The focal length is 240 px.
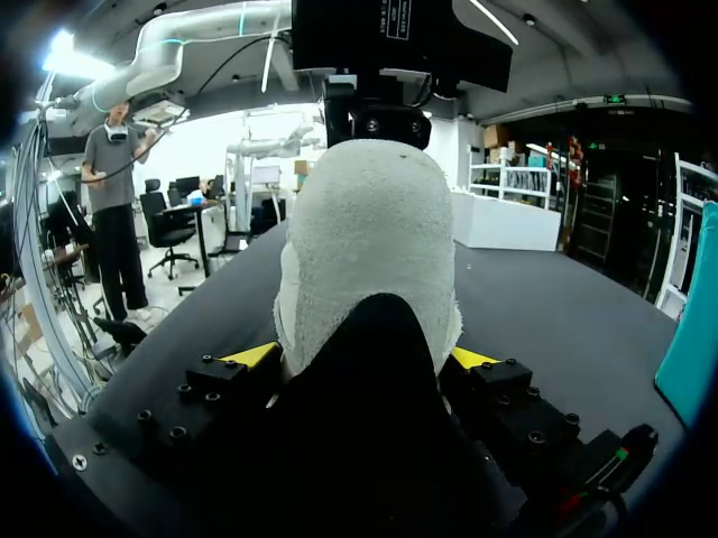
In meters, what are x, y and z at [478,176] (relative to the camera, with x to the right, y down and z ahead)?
(2.513, -1.889, 4.396)

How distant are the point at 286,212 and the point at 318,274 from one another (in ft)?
15.301

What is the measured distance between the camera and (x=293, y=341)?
0.081 metres

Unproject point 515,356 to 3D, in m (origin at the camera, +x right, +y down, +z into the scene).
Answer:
(0.113, 0.067, 0.137)

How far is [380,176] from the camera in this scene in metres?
0.076

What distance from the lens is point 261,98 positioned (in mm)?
3706

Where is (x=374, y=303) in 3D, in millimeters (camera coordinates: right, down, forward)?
(4, 12, 74)

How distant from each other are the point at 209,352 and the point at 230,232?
1.933 meters

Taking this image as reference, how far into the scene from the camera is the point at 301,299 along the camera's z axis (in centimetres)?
7.8

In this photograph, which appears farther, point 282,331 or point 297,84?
point 297,84

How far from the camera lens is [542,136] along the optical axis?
3.106 m

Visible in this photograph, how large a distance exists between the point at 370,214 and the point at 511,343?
0.522 ft

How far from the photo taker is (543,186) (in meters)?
2.445

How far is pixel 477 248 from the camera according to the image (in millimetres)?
425

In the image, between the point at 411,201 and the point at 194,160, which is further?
the point at 194,160

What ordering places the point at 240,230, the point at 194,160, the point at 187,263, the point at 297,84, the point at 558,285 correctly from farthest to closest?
1. the point at 194,160
2. the point at 297,84
3. the point at 187,263
4. the point at 240,230
5. the point at 558,285

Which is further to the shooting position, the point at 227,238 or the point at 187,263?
the point at 187,263

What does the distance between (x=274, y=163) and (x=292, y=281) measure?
15.885 feet

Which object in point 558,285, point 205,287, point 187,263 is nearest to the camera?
point 205,287

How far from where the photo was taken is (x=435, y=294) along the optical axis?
80mm

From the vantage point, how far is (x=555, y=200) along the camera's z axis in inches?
93.59

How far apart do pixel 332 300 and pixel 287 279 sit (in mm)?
19

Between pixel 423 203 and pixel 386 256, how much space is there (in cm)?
2.2
